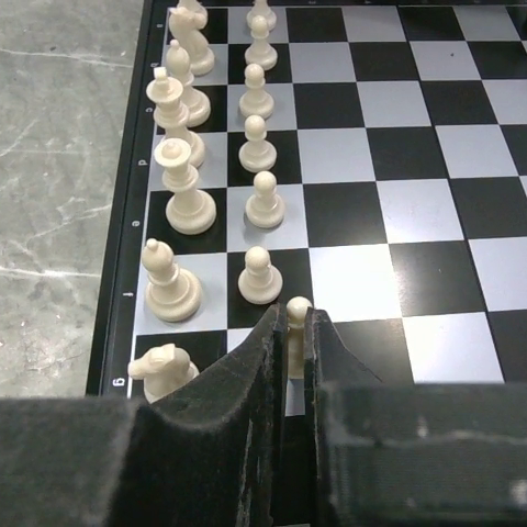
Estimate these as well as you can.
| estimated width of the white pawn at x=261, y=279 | 1.6 centimetres |
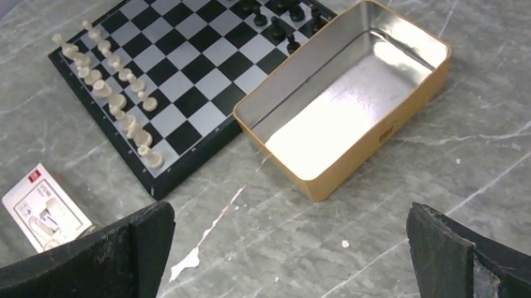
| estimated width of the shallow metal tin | 12.9 centimetres |
